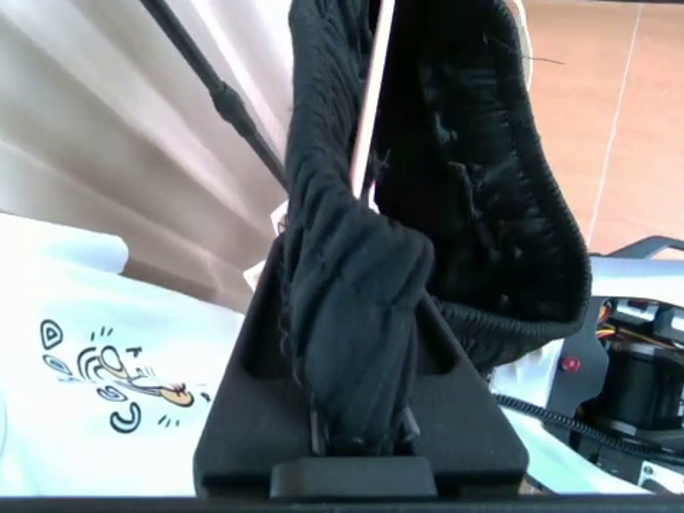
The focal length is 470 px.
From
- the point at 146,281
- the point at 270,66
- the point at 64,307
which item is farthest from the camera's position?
the point at 270,66

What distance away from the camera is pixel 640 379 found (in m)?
0.919

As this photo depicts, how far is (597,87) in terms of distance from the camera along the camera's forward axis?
1.354 m

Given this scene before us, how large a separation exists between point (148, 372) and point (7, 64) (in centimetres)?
43.2

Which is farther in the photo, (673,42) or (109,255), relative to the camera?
(673,42)

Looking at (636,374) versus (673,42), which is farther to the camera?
(673,42)

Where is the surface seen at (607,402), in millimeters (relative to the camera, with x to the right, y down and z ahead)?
(499, 278, 928)

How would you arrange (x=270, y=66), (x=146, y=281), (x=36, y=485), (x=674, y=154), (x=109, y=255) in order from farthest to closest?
1. (x=674, y=154)
2. (x=270, y=66)
3. (x=146, y=281)
4. (x=109, y=255)
5. (x=36, y=485)

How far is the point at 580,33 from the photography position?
1406mm

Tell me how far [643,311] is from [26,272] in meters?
1.078

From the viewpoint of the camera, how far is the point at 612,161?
1.291 metres

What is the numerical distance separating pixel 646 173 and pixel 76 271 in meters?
1.338

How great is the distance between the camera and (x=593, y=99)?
134.9cm

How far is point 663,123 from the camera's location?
4.235 ft

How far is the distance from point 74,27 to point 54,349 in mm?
389

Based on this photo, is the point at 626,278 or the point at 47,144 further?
the point at 626,278

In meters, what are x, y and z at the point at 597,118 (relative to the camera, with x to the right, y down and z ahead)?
(0.689, -0.374, 1.331)

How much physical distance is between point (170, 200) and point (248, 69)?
1.056ft

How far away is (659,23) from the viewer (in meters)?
1.363

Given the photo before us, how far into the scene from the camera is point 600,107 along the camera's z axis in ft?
4.388

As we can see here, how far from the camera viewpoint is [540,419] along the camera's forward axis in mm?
931

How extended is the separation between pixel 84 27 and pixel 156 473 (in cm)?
53.6

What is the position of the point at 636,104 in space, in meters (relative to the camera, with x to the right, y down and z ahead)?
(0.782, -0.407, 1.320)
